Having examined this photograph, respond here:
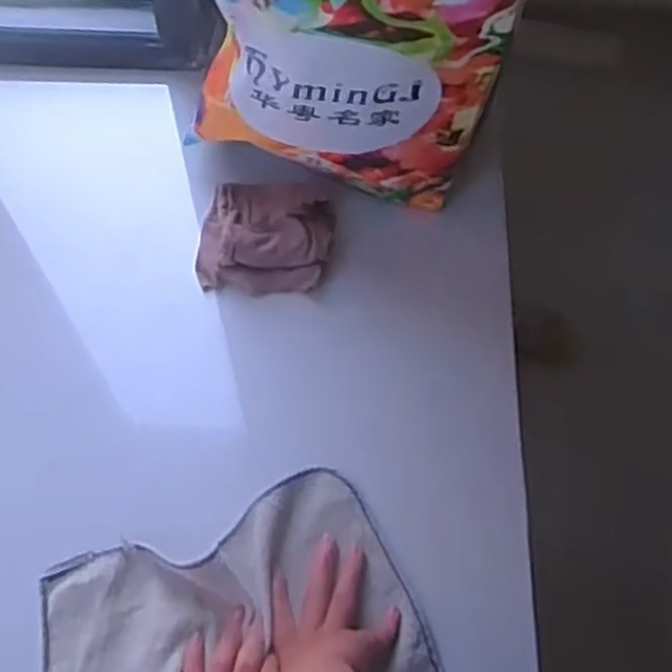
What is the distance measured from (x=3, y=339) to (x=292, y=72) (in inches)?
40.48

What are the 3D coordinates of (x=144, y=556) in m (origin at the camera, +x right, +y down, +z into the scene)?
(-0.155, 0.177, 0.672)

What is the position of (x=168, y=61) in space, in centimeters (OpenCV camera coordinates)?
(-19.3, -31.8, 90.3)

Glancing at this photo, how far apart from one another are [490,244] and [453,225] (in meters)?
0.043

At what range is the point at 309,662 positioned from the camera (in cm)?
57.8

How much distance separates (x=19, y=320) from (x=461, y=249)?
0.982m

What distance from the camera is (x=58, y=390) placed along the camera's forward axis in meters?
1.558

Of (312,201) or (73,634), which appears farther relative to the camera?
(312,201)

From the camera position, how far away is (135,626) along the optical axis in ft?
2.139

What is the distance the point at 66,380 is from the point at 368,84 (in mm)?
1112

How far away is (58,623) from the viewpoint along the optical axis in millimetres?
647

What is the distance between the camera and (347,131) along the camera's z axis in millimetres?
712

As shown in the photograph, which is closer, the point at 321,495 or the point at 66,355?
the point at 321,495

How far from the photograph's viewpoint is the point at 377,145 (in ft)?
2.408

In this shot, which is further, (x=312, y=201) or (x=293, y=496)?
(x=312, y=201)

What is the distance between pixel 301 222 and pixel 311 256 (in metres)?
0.034

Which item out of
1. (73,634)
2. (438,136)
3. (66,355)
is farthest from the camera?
(66,355)

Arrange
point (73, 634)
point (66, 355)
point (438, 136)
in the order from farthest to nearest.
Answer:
point (66, 355) > point (438, 136) > point (73, 634)

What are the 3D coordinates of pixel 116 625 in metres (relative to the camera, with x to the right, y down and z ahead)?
(-0.172, 0.223, 0.651)

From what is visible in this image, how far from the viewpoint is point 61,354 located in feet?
5.191

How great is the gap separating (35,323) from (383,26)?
1132 mm

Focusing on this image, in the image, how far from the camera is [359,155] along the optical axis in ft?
2.453

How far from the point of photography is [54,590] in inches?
25.76
